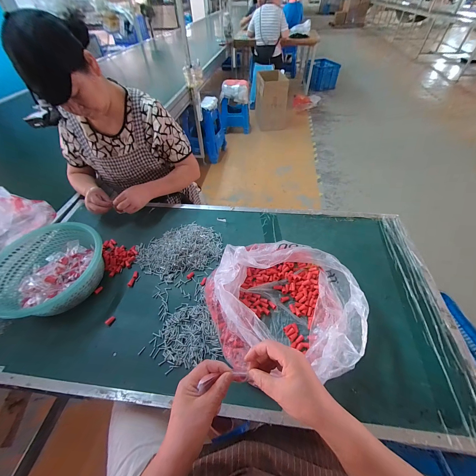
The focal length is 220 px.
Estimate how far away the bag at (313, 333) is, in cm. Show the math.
Edges: (208, 309), (368, 309)
Actual span ~ 39.0 cm
Span in the image = 368 - 208 = 160 px
Depth = focal length * actual span / span in the image = 220 * 39.0 / 160 = 53.6 cm
